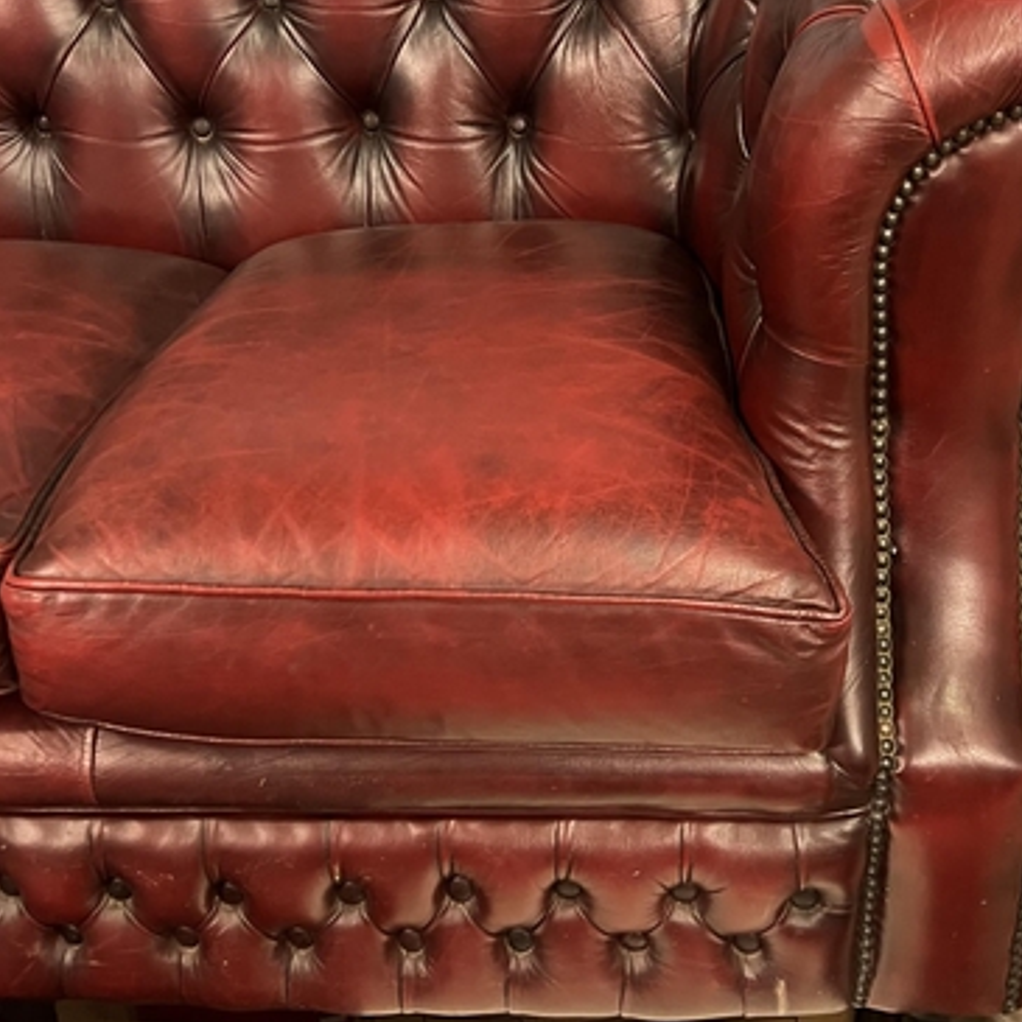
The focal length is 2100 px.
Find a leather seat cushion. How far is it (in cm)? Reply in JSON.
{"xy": [435, 508], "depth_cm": 140.7}
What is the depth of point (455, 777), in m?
1.477
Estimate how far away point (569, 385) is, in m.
1.514
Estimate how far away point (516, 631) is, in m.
1.382
